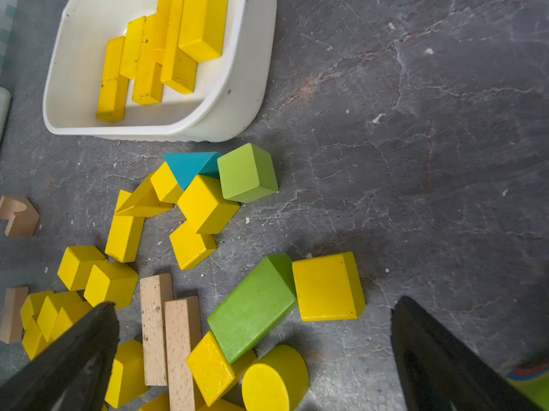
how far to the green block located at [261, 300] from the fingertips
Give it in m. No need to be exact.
0.07

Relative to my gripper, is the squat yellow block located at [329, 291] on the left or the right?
right

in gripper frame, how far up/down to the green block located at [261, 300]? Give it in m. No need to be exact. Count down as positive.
0.05

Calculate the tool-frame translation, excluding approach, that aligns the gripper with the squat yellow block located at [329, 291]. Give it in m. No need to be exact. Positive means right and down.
[0.04, 0.03]

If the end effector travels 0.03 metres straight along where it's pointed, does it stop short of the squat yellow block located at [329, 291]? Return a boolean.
true

